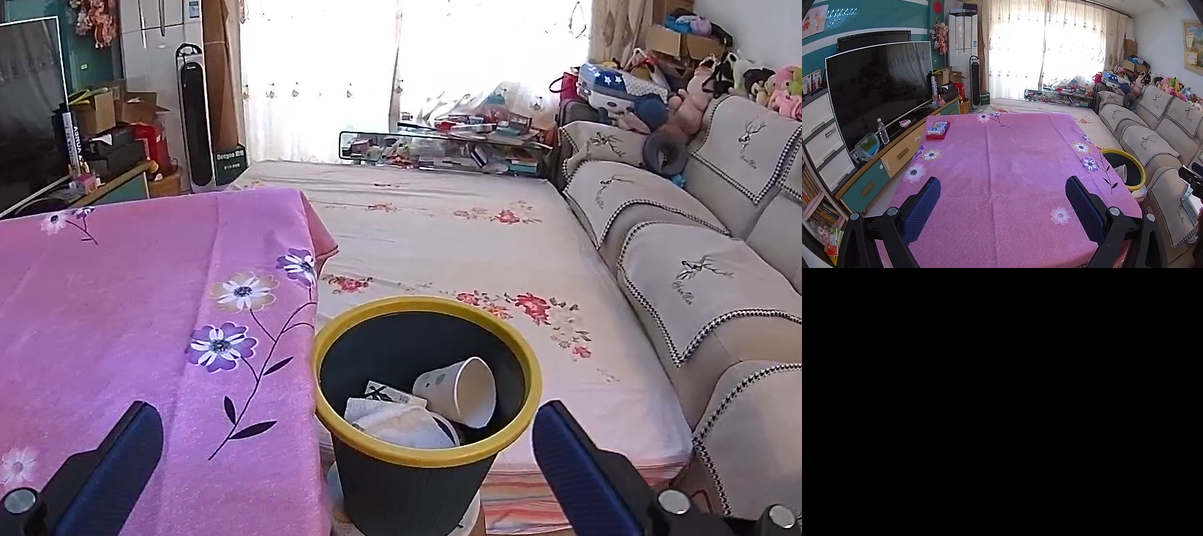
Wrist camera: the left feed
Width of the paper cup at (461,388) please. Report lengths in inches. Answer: The paper cup at (461,388): about 3.2 in.
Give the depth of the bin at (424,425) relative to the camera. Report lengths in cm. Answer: The depth is 46.4 cm.
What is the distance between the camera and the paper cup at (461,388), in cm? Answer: Roughly 46.8 cm.
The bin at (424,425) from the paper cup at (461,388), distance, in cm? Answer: The distance is about 5.6 cm.
